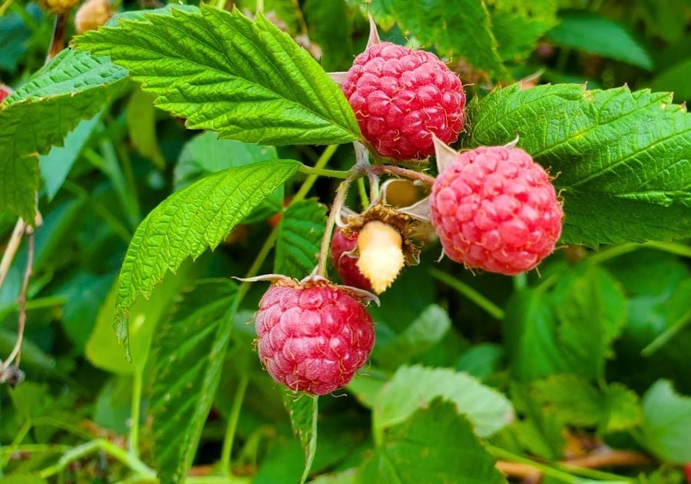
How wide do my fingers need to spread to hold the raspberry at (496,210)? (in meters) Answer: 0.019 meters
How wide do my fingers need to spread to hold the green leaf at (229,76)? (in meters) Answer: 0.020 meters
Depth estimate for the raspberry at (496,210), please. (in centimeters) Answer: 13.7 centimeters
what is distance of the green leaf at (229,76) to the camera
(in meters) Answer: 0.157 meters
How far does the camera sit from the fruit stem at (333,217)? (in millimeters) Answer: 152 millimeters
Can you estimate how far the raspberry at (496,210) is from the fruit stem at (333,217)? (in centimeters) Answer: 2.8 centimeters
